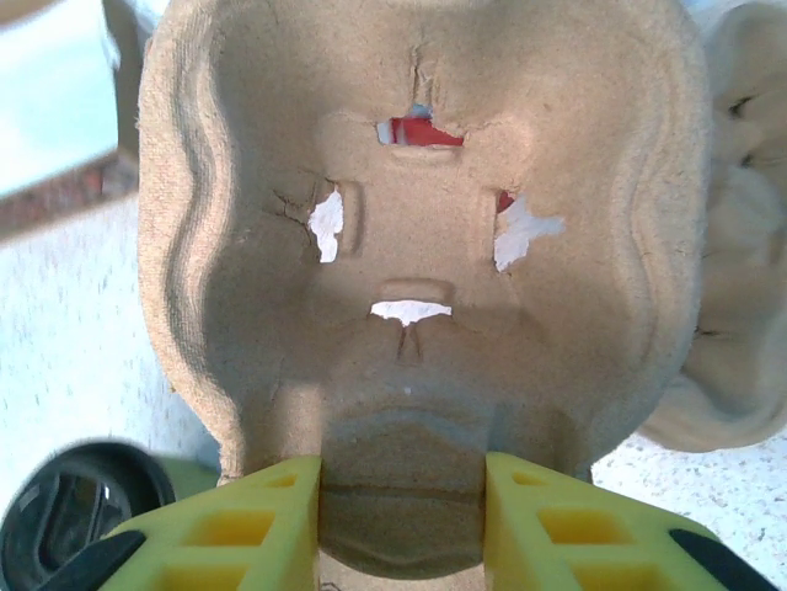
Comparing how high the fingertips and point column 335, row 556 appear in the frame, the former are higher.
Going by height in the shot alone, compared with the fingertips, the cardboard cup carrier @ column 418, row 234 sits higher.
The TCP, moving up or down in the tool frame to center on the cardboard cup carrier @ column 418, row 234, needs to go 1.2 inches up.
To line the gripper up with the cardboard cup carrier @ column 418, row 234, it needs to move 0.2 inches right.
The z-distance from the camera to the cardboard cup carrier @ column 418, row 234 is 5.1 inches.
